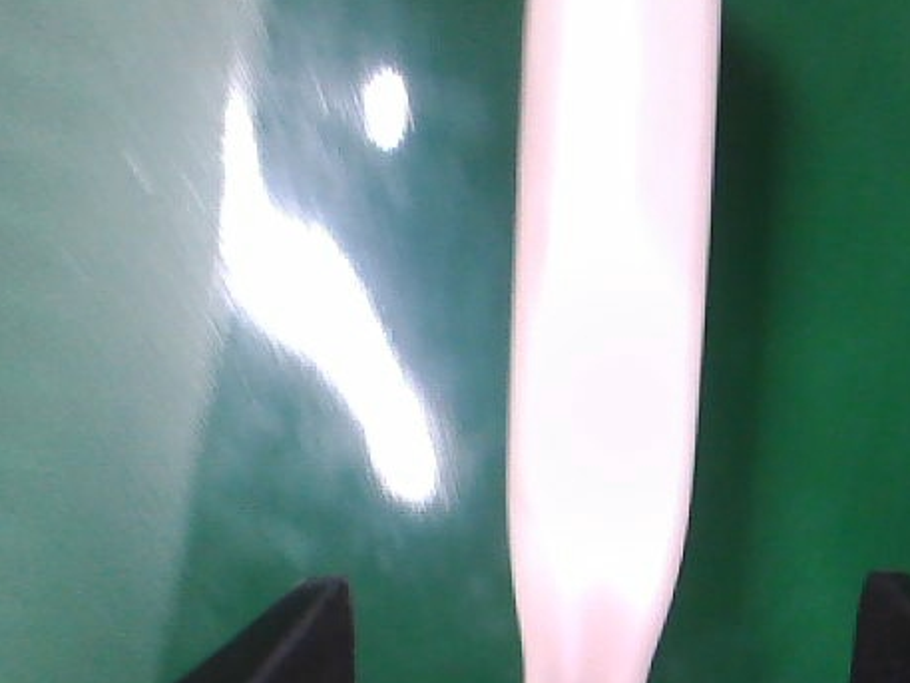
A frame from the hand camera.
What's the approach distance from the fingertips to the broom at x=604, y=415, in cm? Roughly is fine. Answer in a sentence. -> The forward offset of the broom at x=604, y=415 from the gripper's fingertips along the gripper's axis is 8 cm.
